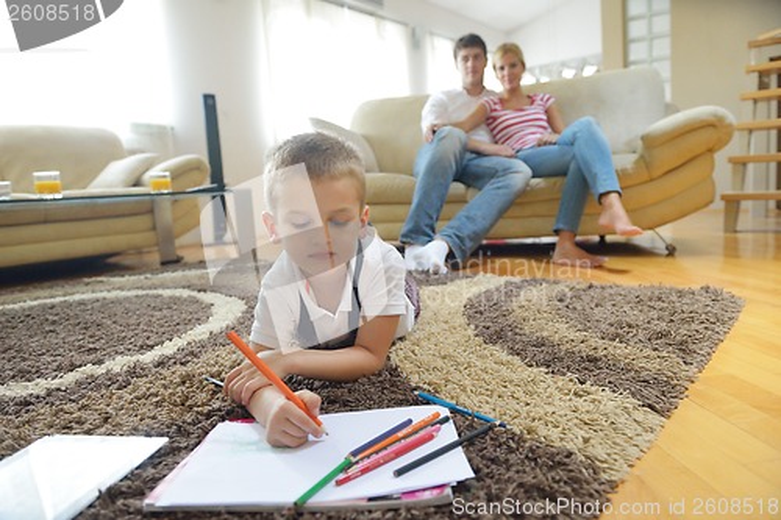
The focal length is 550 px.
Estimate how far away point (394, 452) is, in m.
0.543
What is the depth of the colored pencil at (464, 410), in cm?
68.9
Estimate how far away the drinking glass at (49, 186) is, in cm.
189.5
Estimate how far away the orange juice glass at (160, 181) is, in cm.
203.9
